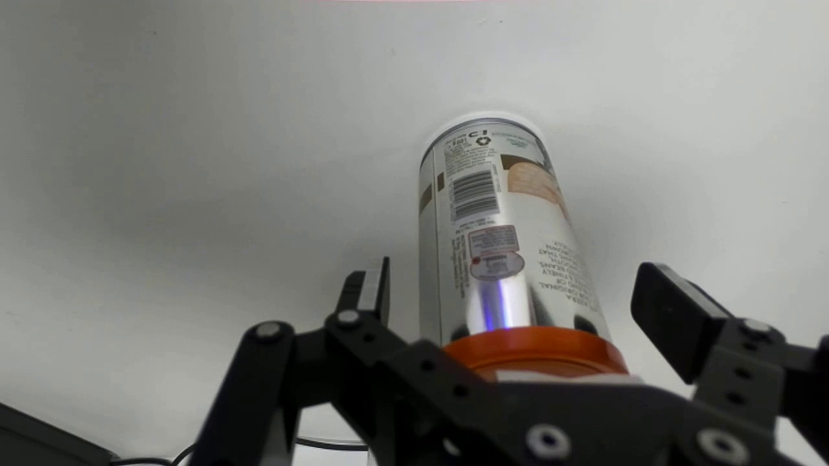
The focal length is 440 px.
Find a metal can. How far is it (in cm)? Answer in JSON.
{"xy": [505, 279], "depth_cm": 15.3}
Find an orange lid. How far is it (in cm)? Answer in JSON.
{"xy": [559, 351], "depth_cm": 13.5}
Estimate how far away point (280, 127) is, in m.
0.23
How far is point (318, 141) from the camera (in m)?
0.24
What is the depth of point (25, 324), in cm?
38.5
